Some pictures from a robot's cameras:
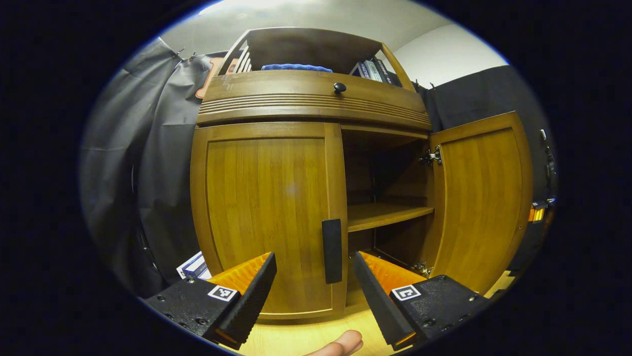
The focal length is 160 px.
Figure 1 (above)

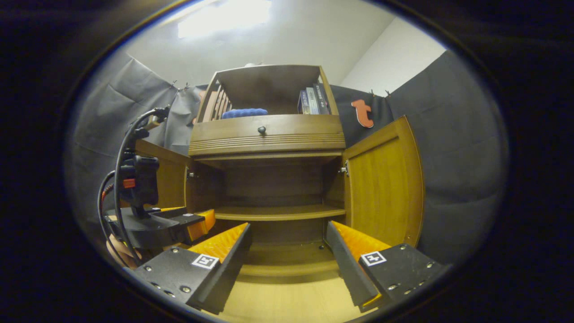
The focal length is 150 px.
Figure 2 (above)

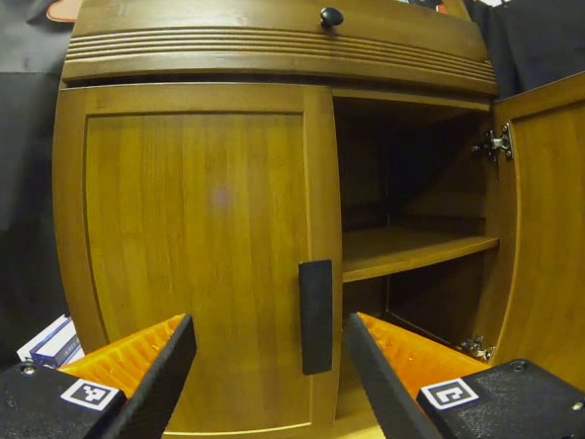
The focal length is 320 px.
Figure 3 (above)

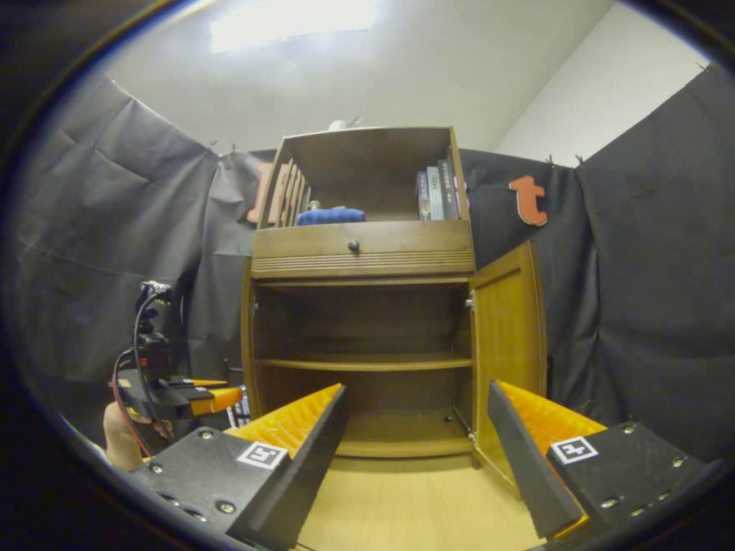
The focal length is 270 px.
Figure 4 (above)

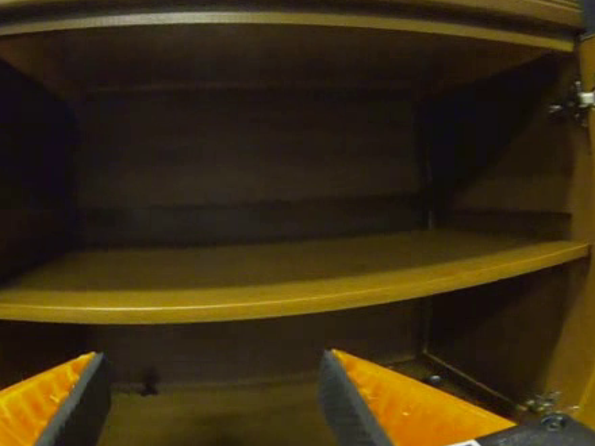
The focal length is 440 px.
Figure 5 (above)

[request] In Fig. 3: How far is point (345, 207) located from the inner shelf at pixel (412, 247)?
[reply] 25.5 cm
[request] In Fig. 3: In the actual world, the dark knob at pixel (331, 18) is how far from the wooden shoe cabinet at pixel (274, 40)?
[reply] 6.8 cm
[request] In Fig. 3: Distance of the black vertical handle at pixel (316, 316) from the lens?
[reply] 26.8 cm
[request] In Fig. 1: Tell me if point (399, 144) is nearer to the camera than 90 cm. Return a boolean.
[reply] true
